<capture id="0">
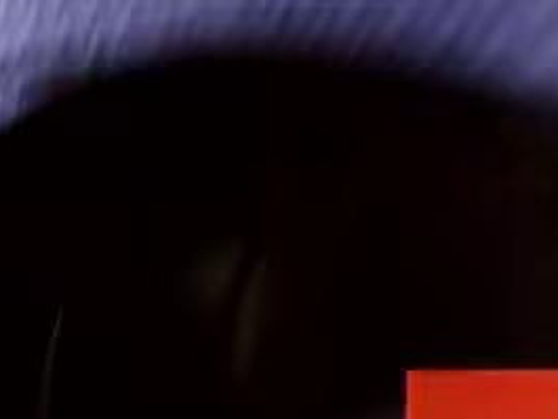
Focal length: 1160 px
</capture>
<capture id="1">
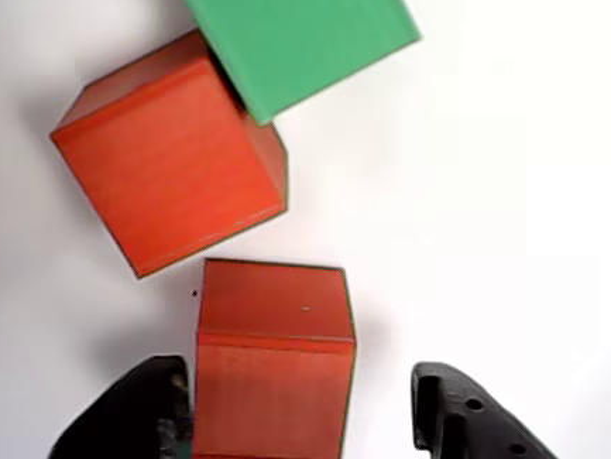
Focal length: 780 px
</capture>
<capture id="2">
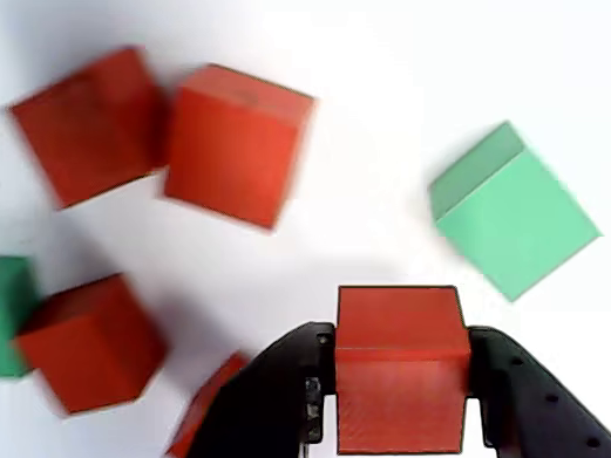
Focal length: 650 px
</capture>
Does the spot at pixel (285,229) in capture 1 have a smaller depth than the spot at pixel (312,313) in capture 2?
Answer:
Yes.
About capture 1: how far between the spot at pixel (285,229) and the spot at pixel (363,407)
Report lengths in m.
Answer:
0.035m.
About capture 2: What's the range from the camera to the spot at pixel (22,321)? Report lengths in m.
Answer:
0.127m.
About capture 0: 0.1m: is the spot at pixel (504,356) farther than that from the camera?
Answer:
Yes.
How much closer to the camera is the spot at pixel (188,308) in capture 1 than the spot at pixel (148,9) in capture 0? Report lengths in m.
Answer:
0.144m.
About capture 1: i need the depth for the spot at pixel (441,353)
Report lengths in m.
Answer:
0.122m.
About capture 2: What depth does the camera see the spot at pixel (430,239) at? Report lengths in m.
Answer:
0.129m.
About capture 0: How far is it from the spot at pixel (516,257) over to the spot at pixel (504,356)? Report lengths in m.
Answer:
0.020m.
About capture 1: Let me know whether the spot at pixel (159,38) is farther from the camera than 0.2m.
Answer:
No.
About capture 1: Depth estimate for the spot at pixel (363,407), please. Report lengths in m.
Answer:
0.128m.
